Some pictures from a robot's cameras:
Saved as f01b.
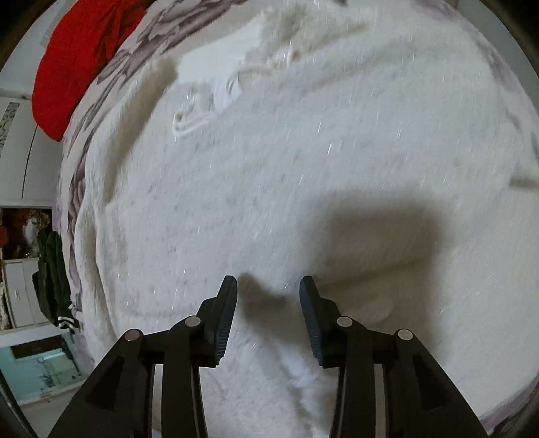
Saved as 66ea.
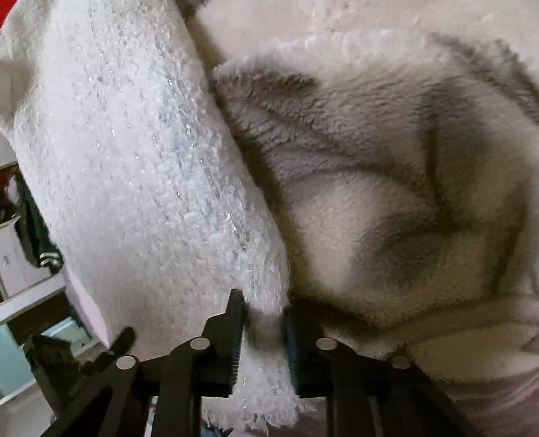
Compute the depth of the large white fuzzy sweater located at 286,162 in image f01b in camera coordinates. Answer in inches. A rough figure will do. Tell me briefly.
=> Somewhere near 5 in.
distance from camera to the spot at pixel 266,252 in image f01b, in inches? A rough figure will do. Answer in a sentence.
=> I'd estimate 5 in.
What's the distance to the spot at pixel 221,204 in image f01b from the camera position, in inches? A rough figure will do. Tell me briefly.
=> Looks like 5 in.
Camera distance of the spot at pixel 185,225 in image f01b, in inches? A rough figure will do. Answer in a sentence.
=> The camera is 5 in from the spot at pixel 185,225 in image f01b.
